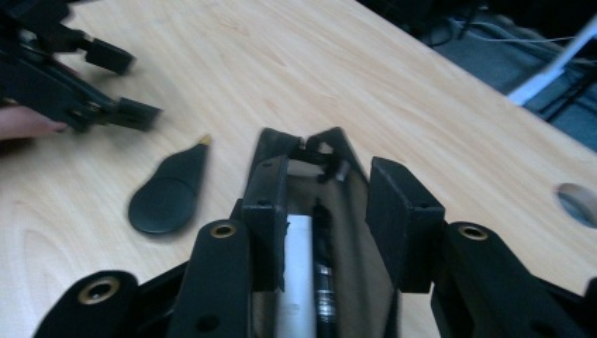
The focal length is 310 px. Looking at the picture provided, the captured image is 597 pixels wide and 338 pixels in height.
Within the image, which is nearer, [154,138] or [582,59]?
[154,138]

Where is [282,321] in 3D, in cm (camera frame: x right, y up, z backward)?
(-1.0, -9.5, -18.9)

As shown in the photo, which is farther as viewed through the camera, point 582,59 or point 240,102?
point 582,59

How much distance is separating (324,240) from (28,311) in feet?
0.64

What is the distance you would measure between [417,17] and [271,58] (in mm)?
1277

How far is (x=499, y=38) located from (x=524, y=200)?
1.71m

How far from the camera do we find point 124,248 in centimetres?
21.9

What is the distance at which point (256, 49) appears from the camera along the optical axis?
370 mm

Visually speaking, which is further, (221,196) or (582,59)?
(582,59)

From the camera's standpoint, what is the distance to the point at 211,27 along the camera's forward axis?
0.39 metres

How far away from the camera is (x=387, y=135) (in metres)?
0.31

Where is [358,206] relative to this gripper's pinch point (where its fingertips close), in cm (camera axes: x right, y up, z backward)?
(4.2, -2.6, -14.7)

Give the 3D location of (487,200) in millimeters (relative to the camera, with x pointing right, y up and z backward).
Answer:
(176, -30, -282)

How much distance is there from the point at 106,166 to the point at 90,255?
7.7cm

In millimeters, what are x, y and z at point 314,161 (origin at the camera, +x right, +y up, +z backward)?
(13, 6, -248)

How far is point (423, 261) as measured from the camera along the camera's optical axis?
7.7cm

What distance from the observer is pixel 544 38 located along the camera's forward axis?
1566 mm

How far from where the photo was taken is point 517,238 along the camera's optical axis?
26.2 centimetres

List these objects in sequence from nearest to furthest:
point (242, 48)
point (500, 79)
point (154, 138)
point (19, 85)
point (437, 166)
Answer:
point (19, 85)
point (154, 138)
point (437, 166)
point (242, 48)
point (500, 79)

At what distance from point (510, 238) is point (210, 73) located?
1.091 feet

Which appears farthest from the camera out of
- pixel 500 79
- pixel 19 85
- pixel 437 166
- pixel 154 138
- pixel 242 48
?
pixel 500 79

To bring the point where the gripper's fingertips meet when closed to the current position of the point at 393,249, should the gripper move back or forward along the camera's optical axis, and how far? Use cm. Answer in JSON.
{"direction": "back", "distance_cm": 3.0}

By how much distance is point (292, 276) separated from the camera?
0.669 feet

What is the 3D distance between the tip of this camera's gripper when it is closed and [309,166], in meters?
0.15

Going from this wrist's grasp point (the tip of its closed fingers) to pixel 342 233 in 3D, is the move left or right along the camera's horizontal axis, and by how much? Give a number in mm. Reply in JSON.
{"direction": "right", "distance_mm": 27}

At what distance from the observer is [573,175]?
313mm

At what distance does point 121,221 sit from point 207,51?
0.726ft
